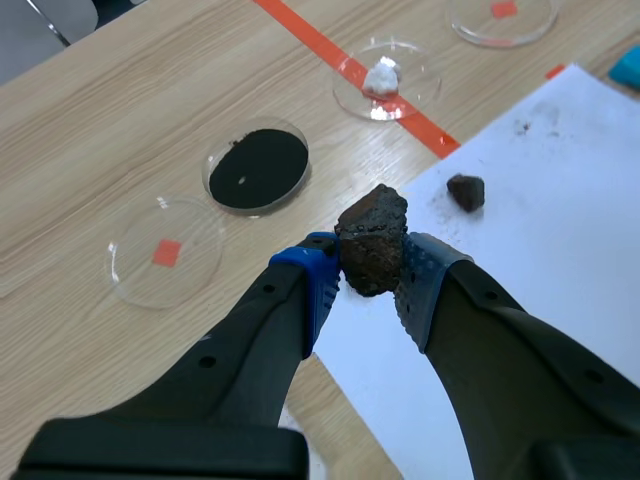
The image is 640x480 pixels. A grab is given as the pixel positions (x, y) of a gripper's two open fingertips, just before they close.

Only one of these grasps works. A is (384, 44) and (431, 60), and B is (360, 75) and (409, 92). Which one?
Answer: B

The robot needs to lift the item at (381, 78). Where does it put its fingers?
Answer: [[362, 73], [412, 89]]

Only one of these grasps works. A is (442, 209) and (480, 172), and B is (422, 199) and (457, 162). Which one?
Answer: A

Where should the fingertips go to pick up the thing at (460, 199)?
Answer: [[443, 210], [489, 178]]

